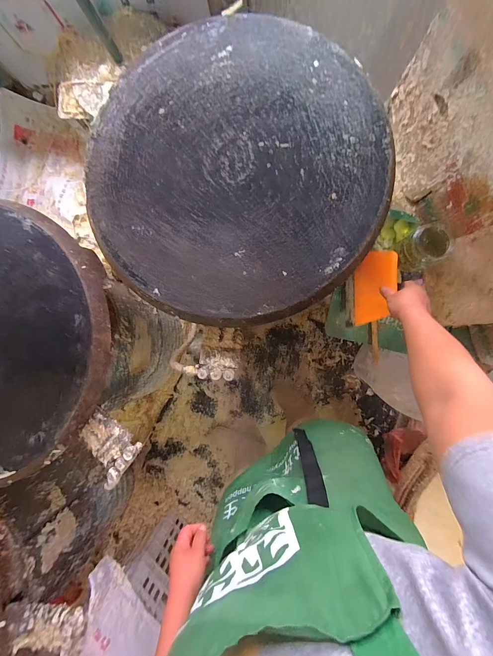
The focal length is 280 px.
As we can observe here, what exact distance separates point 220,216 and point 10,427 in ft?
2.095

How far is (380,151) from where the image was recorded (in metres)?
0.551

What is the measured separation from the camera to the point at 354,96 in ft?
1.824

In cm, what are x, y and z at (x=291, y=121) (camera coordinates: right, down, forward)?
(9.0, -41.1, 56.0)

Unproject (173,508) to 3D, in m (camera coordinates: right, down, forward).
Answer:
(-0.344, 0.850, 1.321)

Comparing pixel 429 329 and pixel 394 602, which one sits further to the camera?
pixel 429 329

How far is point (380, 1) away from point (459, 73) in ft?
1.370

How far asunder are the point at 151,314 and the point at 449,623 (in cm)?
96.2

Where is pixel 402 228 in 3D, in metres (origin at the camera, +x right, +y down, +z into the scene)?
(0.419, -0.268, 0.757)

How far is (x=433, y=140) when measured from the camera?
65.2 centimetres

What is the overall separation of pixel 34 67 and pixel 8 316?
4.986ft

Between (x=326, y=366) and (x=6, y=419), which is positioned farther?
(x=326, y=366)

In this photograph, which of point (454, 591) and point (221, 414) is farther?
point (221, 414)

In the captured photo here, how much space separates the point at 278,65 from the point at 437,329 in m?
0.602

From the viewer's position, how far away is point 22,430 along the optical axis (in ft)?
1.989

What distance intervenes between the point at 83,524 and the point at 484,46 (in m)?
1.629

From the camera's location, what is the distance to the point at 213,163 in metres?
0.571

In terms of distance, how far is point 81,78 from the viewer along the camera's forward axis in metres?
1.066

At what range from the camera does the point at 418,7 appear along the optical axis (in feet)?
2.262

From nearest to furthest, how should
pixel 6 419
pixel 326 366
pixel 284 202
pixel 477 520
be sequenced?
pixel 477 520, pixel 284 202, pixel 6 419, pixel 326 366

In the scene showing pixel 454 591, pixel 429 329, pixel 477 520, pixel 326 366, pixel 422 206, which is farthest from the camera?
pixel 326 366

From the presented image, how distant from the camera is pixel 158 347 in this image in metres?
1.035

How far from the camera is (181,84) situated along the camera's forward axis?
1.938 feet
